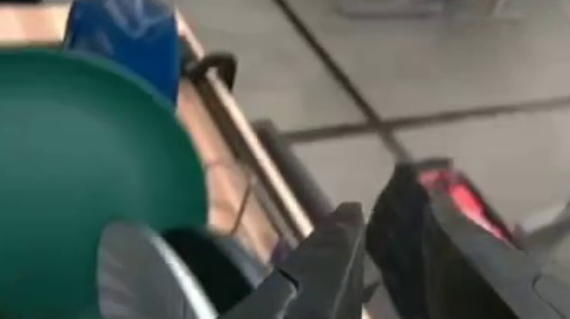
Question: Report fingertip-to-green plate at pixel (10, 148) range.
1: 339 millimetres
2: 180 millimetres
Answer: 1

